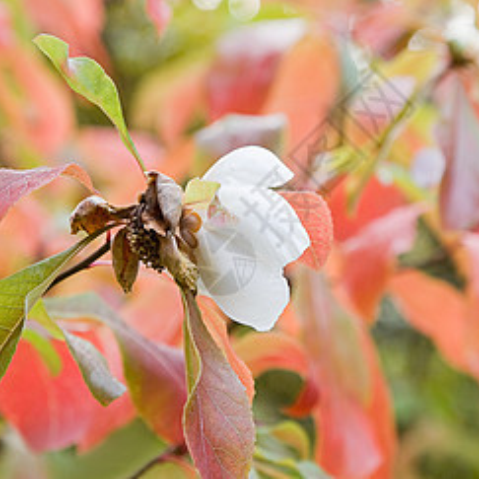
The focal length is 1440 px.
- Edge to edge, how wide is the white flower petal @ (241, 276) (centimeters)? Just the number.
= 1.7
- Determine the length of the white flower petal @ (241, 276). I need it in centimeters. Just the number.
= 2.9
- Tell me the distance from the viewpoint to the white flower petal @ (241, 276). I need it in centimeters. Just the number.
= 36.0
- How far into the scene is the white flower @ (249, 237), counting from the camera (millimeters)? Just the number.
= 357
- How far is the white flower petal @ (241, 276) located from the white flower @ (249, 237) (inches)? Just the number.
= 0.4
